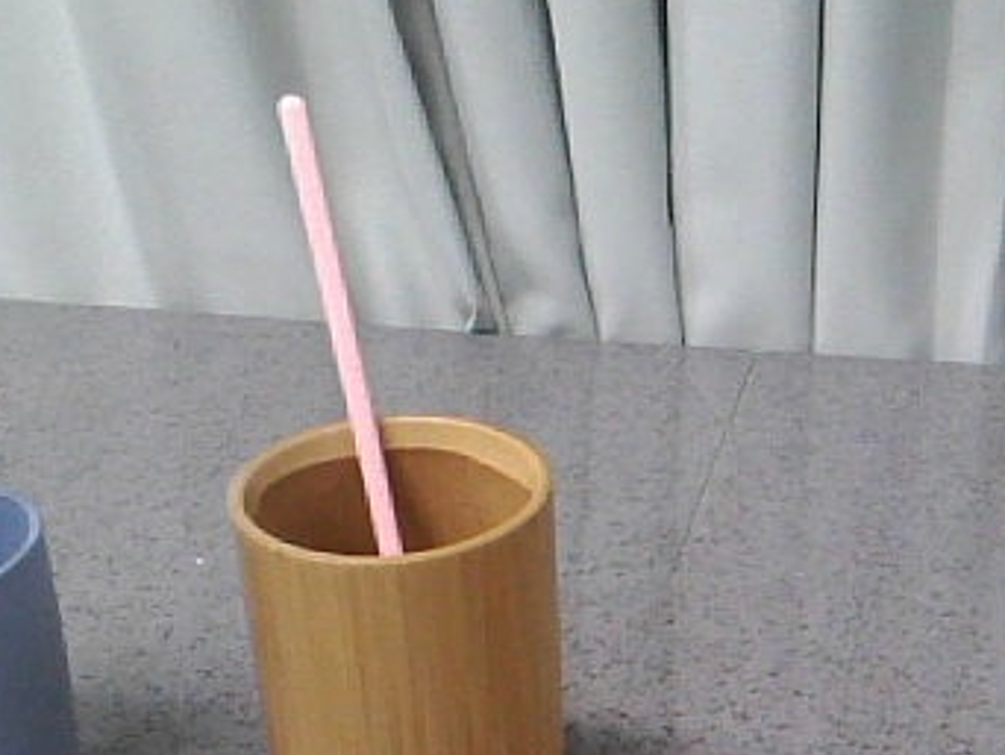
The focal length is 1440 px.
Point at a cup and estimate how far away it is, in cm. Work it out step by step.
Position in the image: (409, 668)
Endpoints: (264, 707), (559, 675)
Span in pixels = √((559 - 264)² + (707 - 675)²) = 297 px
Real span ≈ 7.6 cm
Depth = focal length · real span / span in pixels = 1440 · 7.6 / 297 = 36.8 cm
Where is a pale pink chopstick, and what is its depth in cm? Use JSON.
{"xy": [292, 110], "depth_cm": 38.9}
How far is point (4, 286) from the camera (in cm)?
86.9
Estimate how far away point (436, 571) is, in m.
0.339
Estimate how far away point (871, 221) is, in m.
0.739
